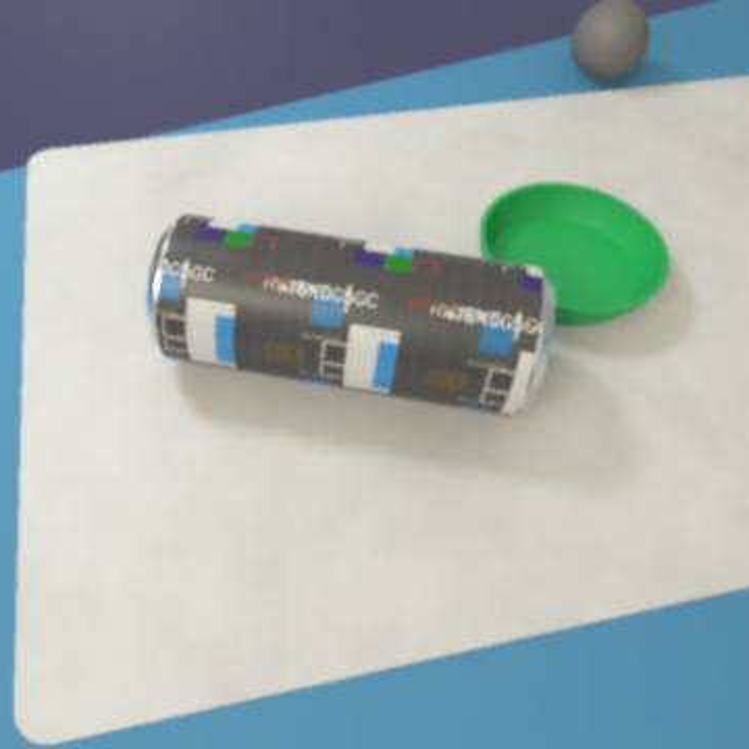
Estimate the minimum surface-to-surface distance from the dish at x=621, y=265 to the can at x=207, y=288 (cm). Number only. 0.8
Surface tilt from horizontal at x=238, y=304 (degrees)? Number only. 47
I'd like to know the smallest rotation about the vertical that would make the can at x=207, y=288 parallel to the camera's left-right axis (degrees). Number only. 8
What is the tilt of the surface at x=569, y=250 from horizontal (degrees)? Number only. 0
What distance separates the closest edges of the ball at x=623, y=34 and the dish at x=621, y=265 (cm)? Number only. 11.0
